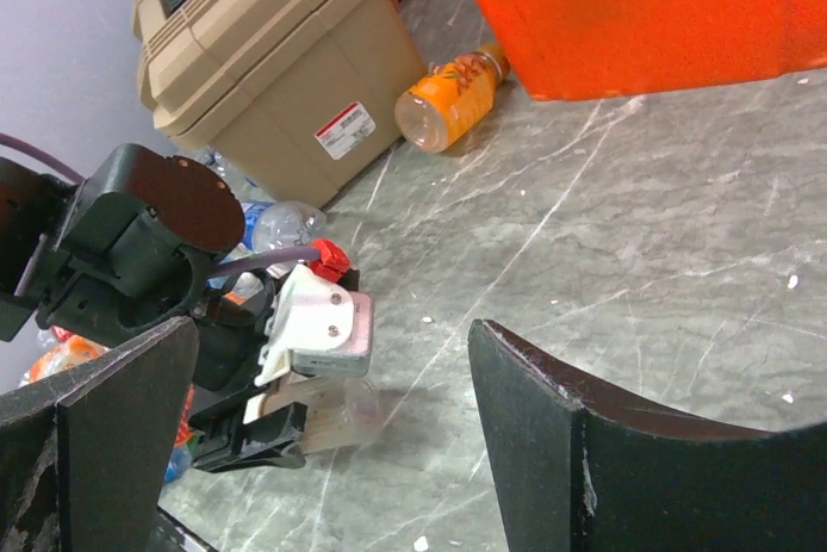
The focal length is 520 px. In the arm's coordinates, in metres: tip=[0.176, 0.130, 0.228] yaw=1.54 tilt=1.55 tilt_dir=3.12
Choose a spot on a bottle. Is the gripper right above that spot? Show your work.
Bottle: at (442, 105)
Going straight down, the gripper lands at: (565, 500)
Offset right in the picture ≈ -0.007 m
Offset up in the picture ≈ 0.308 m
Picture right, in the arm's axes = (cos(yaw), sin(yaw)) = (cos(1.54), sin(1.54)) = (0.031, 1.000)
Picture up, in the arm's axes = (-sin(yaw), cos(yaw)) = (-1.000, 0.031)
Move = offset right × picture right + offset up × picture up = -0.007 × (0.031, 1.000) + 0.308 × (-1.000, 0.031) = (-0.308, 0.003) m
New position = tip + move = (0.176, 0.130) + (-0.308, 0.003) = (-0.132, 0.133) m
Distance to move = √((-0.308)² + 0.003²) = 0.308 m
Lined up (within 0.02 m)? 0.308 ≥ 0.02, so no
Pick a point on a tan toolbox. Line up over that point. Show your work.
Tan toolbox: at (281, 62)
Going straight down, the gripper lands at: (565, 500)
Offset right in the picture ≈ -0.105 m
Offset up in the picture ≈ 0.329 m
Picture right, in the arm's axes = (cos(yaw), sin(yaw)) = (cos(1.54), sin(1.54)) = (0.031, 1.000)
Picture up, in the arm's axes = (-sin(yaw), cos(yaw)) = (-1.000, 0.031)
Move = offset right × picture right + offset up × picture up = -0.105 × (0.031, 1.000) + 0.329 × (-1.000, 0.031) = (-0.332, -0.095) m
New position = tip + move = (0.176, 0.130) + (-0.332, -0.095) = (-0.156, 0.035) m
Distance to move = √((-0.332)² + (-0.095)²) = 0.345 m
Lined up before moving (within 0.02 m)? 0.345 ≥ 0.02, so no
